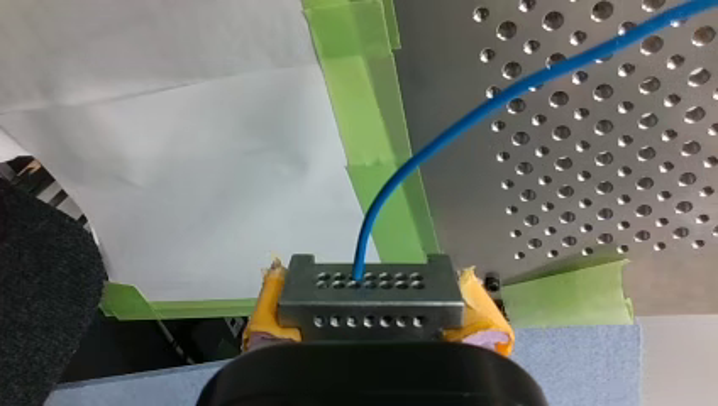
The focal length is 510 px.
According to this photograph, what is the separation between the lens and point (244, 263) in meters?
0.40

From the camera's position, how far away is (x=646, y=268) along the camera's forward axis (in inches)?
12.57

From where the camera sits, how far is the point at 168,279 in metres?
0.45

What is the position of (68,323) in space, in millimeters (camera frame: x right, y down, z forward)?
(-232, 85, 406)

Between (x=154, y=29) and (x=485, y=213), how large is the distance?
0.22m

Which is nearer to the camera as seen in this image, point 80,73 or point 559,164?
point 559,164

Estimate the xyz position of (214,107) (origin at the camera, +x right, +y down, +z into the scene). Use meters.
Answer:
(-0.088, -0.066, 0.306)

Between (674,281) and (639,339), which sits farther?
(639,339)

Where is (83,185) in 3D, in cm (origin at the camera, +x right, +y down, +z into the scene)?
(-21.8, -2.5, 40.3)

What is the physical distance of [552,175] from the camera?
0.28m

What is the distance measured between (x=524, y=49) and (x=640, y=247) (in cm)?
15.0

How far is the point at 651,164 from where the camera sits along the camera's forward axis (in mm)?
269

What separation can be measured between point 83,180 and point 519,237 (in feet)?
1.07

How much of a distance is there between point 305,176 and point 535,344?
21.8 cm

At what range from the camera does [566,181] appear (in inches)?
11.24

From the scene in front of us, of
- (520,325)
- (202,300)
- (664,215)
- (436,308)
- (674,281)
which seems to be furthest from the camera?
(202,300)

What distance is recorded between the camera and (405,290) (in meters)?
0.12

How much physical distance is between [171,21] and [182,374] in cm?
28.3

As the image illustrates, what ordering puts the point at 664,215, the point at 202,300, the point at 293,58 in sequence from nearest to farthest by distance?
1. the point at 293,58
2. the point at 664,215
3. the point at 202,300

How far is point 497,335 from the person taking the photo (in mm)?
115

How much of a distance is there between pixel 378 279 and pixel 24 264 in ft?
1.26

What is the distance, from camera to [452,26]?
9.39 inches

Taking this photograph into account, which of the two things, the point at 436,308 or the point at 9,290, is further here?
the point at 9,290
